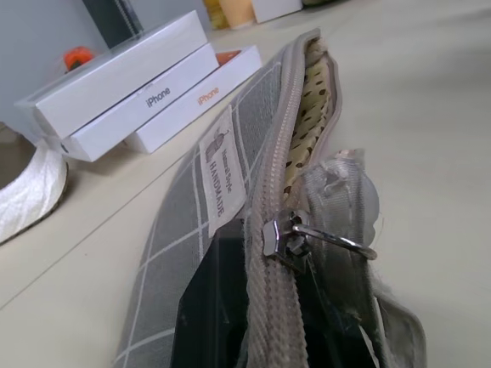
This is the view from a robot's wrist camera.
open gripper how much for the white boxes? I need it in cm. 2.5cm
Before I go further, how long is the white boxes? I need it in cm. 17.6cm
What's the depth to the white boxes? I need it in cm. 30.4cm
